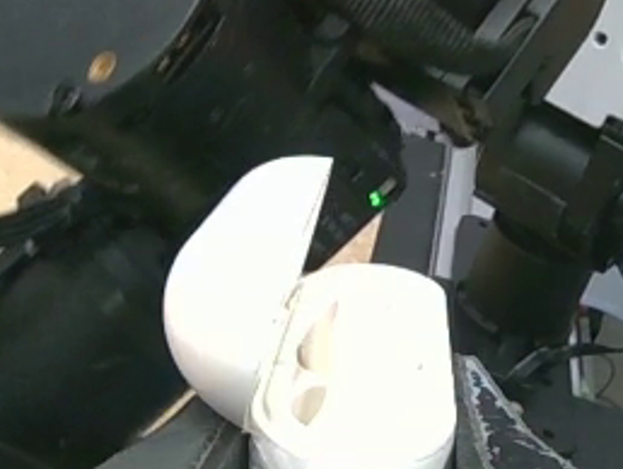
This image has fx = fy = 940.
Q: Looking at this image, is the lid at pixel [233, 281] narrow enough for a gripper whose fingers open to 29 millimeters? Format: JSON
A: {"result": true}
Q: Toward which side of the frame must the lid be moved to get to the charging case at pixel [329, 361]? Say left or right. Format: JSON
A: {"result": "right"}
